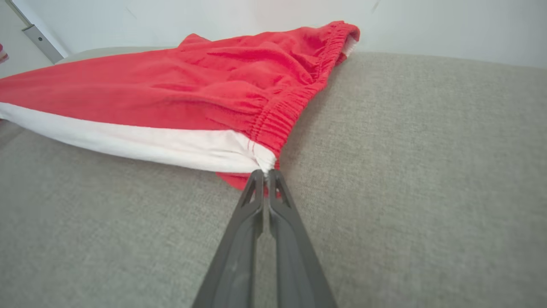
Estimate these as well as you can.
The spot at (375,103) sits 6 inches from the camera.
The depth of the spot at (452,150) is 5 inches.
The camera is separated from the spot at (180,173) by 5 inches.
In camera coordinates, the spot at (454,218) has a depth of 4 inches.
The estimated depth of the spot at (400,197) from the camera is 4 inches.
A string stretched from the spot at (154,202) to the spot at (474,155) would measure 7 inches.
